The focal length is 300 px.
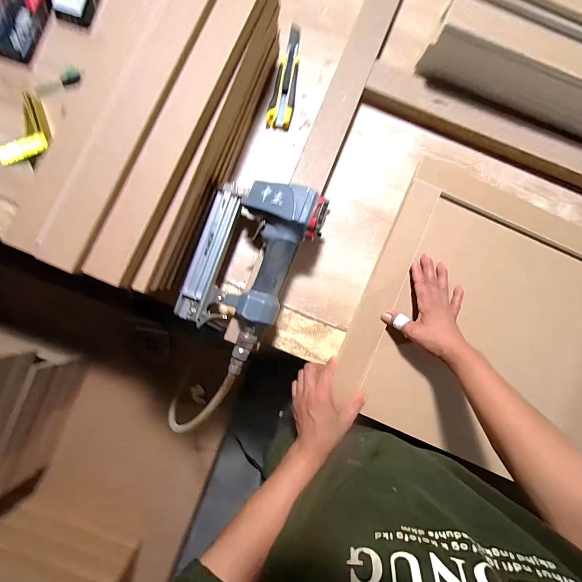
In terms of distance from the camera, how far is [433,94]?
1.590 ft

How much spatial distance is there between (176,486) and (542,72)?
76.49 inches

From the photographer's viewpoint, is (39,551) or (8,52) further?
(39,551)

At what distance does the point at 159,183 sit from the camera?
33.7cm

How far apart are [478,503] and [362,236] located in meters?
0.360

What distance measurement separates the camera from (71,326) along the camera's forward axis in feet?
4.049

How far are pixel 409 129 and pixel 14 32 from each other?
65.2 cm

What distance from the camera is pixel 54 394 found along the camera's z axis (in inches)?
37.75

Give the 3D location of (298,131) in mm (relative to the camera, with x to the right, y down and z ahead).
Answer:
(13, -269, 501)

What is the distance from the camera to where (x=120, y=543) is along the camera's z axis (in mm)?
1350

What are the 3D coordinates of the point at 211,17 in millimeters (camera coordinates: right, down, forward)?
(-94, -325, 352)

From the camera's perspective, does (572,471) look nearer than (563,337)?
Yes

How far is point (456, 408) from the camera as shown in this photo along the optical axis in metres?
0.506

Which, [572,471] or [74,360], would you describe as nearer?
[572,471]

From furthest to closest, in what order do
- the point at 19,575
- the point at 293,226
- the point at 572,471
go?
the point at 19,575 → the point at 293,226 → the point at 572,471

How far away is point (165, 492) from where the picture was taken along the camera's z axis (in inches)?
58.06

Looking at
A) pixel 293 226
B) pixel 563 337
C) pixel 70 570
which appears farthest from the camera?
pixel 70 570

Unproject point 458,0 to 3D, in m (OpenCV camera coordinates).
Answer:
(0.233, -0.402, 0.410)

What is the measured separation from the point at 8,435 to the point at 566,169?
141.5 cm

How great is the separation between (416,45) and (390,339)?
0.513 metres

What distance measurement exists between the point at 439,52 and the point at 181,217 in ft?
1.515

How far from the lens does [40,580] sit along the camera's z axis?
3.615ft

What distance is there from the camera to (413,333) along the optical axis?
42.3 cm
